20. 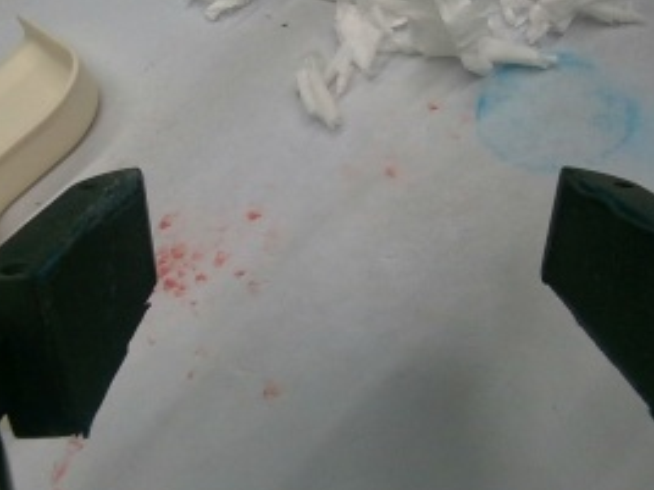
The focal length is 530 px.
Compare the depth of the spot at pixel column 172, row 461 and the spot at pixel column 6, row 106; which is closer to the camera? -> spot at pixel column 172, row 461
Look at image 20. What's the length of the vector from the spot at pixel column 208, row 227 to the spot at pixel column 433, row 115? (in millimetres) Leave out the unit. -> 82
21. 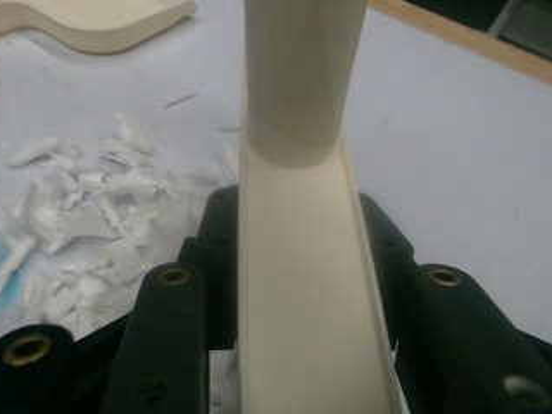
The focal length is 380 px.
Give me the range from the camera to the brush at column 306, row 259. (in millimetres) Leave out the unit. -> 80
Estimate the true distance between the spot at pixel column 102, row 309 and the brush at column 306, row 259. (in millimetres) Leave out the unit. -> 108
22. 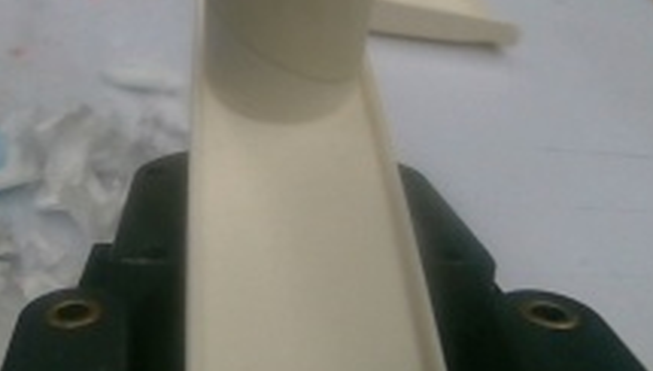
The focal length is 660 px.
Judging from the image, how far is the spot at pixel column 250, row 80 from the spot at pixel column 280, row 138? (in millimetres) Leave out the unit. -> 10
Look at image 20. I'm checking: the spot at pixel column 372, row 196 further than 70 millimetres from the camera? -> yes
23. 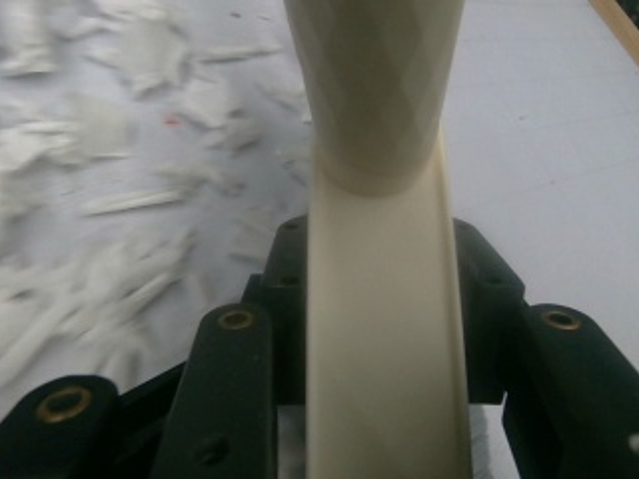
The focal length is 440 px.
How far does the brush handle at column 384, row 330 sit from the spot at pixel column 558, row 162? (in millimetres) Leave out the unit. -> 180
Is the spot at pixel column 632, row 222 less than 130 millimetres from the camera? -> no
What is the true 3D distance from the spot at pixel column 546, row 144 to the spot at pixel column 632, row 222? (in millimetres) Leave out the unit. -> 58
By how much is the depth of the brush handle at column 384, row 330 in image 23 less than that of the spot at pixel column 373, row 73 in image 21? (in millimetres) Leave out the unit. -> 221
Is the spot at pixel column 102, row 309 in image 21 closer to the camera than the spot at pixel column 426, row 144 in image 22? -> yes
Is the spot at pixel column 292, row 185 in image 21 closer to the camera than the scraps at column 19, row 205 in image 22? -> yes
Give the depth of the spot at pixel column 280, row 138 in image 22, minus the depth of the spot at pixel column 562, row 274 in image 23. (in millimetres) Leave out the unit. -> -85
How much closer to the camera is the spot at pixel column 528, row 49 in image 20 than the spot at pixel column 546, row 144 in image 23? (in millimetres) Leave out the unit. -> 42
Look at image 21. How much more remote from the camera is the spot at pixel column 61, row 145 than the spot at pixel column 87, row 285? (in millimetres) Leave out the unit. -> 48
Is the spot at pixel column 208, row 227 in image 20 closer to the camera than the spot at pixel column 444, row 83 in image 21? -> yes
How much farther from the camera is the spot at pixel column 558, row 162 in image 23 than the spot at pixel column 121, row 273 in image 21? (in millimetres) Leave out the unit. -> 49
